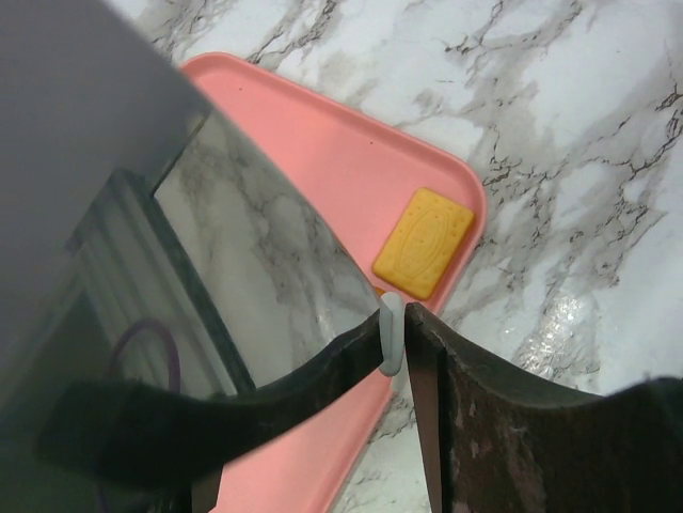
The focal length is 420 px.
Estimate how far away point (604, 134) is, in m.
0.228
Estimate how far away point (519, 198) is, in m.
0.233
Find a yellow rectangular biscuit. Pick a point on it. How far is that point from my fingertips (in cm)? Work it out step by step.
Where the fingertips would meet: pixel (328, 314), depth ≈ 14.9 cm
Yellow rectangular biscuit: pixel (421, 246), depth ≈ 23.0 cm
Ahead = object depth - fingertip depth = 23.0 - 14.9 = 8.1 cm
Right of the fingertips ≈ 4.8 cm
Down from the fingertips ≈ -2.7 cm
Straight-line distance = √(ahead² + right² + down²) = √(8.1² + 4.8² + (-2.7)²) = 9.8 cm
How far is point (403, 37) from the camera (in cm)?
25.8
